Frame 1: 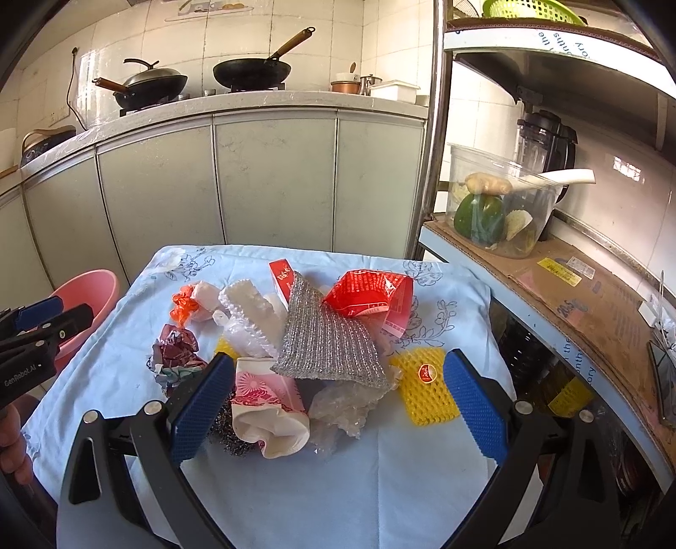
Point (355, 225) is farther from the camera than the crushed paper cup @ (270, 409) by 85 centimetres.
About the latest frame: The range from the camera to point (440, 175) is 47 centimetres.
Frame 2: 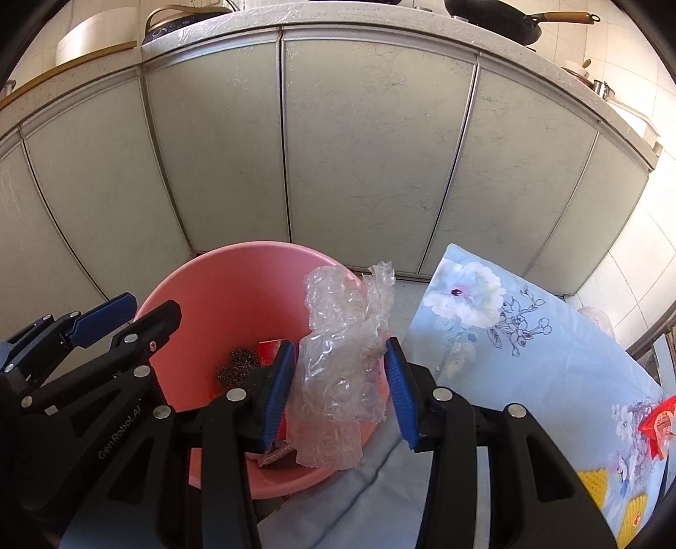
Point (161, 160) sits 55 centimetres from the camera.
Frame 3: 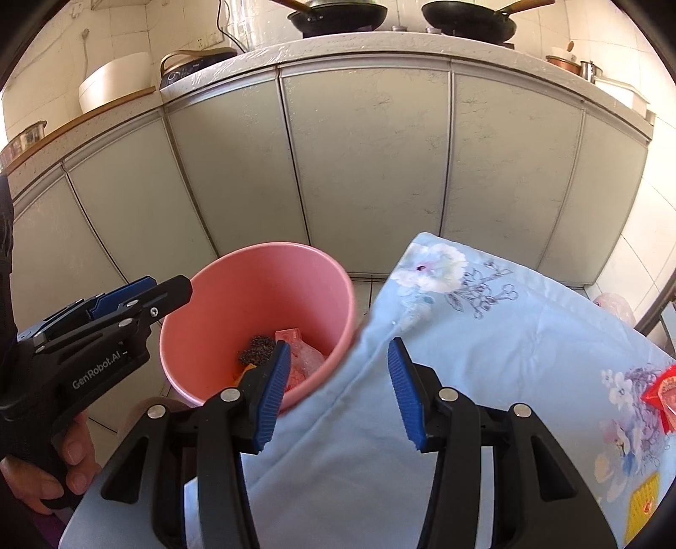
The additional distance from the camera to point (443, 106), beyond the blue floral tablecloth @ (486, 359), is 26 centimetres.
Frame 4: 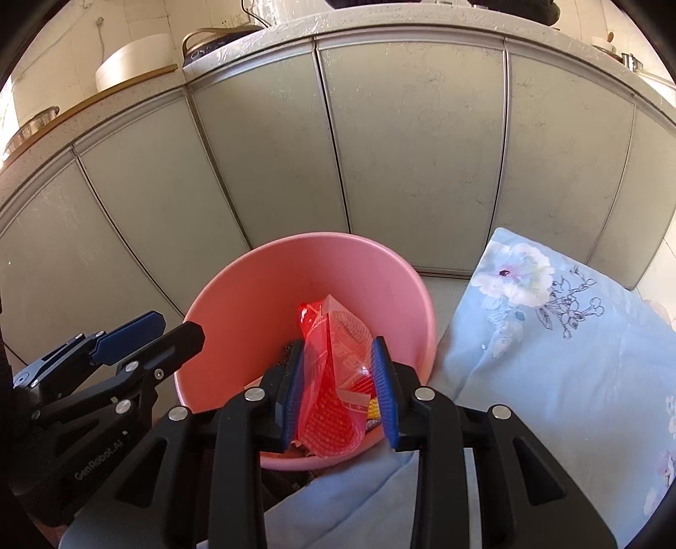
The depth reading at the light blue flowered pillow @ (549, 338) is 15 centimetres.
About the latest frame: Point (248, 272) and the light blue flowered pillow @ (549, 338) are 30 centimetres apart.
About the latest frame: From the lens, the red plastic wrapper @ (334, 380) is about 12 centimetres away.
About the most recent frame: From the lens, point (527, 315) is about 16 centimetres away.
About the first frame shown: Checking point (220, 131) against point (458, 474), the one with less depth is point (458, 474).
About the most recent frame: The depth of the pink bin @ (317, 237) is 27 centimetres.
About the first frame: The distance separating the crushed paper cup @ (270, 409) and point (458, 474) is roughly 16 centimetres.
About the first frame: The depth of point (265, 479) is 14 centimetres.
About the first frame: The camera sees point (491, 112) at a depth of 58 centimetres.
